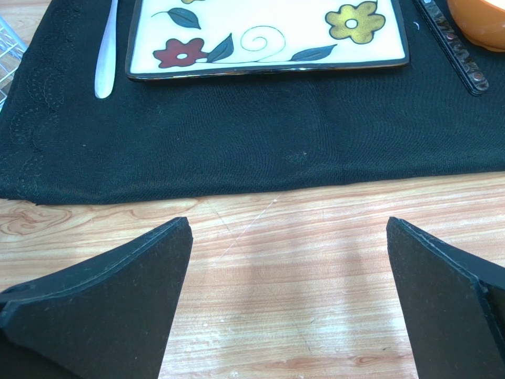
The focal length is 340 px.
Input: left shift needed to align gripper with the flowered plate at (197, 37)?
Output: Yes
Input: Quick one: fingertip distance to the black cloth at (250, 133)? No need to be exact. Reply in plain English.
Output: Looks like 106 mm.
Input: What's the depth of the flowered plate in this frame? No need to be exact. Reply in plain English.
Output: It's roughly 272 mm from the lens.
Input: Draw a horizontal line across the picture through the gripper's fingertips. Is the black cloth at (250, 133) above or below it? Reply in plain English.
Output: In the picture, the black cloth at (250, 133) is above the gripper's fingertips.
